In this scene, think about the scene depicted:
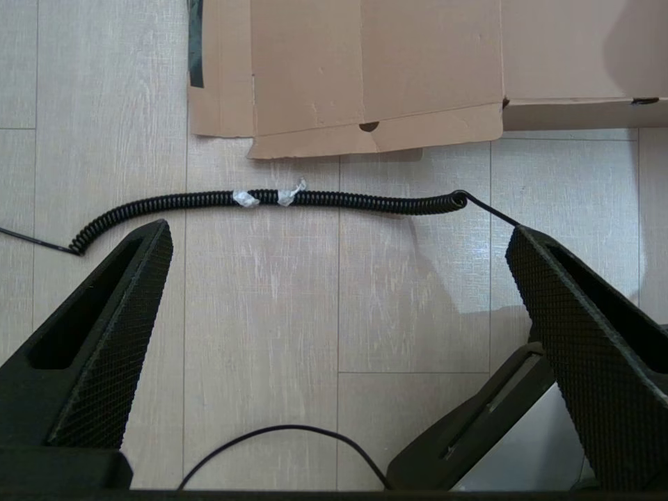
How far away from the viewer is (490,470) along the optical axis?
39.5 centimetres

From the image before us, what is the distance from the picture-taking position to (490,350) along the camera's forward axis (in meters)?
0.626

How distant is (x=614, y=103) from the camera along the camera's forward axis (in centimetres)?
51.9

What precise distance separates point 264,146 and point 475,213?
0.984 feet

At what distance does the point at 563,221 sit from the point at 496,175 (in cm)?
11.2

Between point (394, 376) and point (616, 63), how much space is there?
524 mm

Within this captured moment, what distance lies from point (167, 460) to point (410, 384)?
0.346 m

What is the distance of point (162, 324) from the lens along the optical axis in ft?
1.949

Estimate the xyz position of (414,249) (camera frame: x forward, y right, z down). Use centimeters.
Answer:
(62.2, 10.7, -0.2)

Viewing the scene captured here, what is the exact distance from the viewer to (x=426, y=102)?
21.03 inches

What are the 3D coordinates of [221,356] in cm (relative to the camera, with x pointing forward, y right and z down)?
(60.2, -15.4, 14.4)

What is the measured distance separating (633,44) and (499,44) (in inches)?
10.75

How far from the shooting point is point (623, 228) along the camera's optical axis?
25.31 inches

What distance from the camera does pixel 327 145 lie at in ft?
1.875

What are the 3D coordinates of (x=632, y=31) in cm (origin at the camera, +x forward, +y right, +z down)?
(64.3, 40.6, -29.9)

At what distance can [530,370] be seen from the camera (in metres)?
0.404

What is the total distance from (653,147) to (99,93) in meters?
0.766

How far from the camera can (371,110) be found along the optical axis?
0.560m
